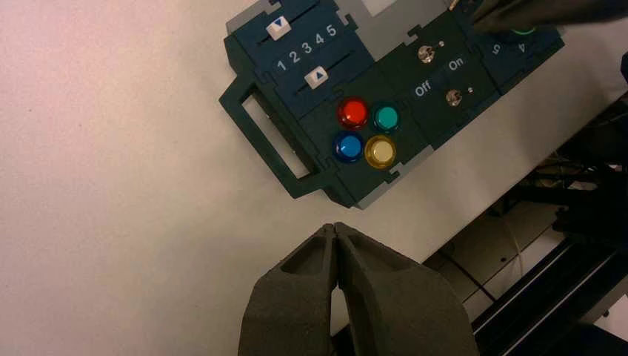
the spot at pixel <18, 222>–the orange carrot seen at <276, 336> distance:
no orange carrot visible
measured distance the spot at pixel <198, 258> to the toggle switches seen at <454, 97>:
33.5 centimetres
